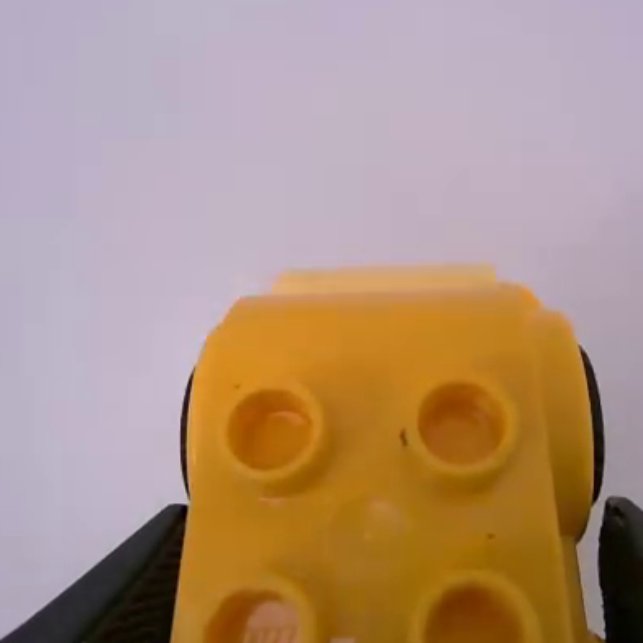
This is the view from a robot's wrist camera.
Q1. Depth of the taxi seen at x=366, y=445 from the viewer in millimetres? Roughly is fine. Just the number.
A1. 71

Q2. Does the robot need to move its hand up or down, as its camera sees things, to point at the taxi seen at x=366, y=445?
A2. up

